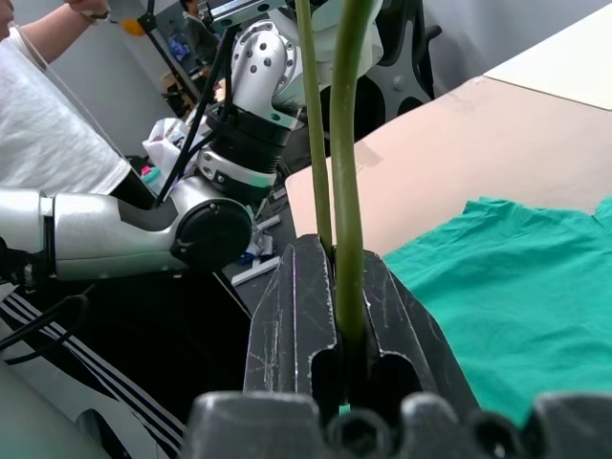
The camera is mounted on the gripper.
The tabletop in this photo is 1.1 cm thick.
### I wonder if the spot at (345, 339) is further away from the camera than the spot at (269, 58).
no

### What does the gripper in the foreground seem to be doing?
It seems to be holding green, stem-like strands between its jaws.

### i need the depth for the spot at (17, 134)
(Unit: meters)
That's 0.620 m.

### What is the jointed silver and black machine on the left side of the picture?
A robot arm.

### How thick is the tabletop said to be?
The tabletop is said to be 1.1 cm thick.

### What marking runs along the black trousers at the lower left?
White stripes run along the black trousers.

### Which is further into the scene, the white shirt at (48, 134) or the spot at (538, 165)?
Probably the white shirt at (48, 134).

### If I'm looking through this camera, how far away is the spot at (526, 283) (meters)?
Roughly 0.302 m.

